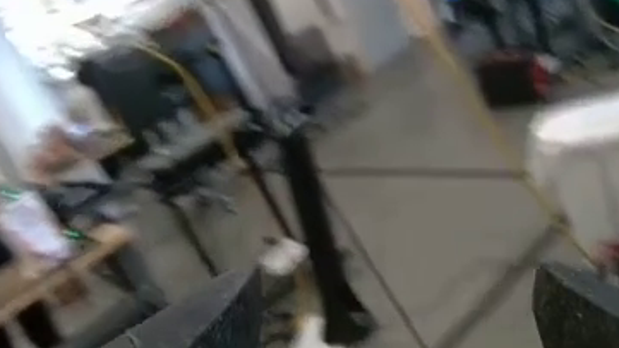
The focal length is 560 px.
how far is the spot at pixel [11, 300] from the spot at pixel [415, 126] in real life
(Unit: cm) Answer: Around 323.6 centimeters.
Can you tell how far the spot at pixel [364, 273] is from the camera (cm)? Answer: 279.7 centimeters from the camera.
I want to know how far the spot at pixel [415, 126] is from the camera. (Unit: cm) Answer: Its depth is about 454.7 centimeters.
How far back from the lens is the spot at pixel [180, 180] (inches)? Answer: Around 107.5 inches.
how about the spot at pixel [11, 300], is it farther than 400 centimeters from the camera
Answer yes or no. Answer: No.
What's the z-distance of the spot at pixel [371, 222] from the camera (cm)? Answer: It's roughly 333.7 centimeters from the lens.
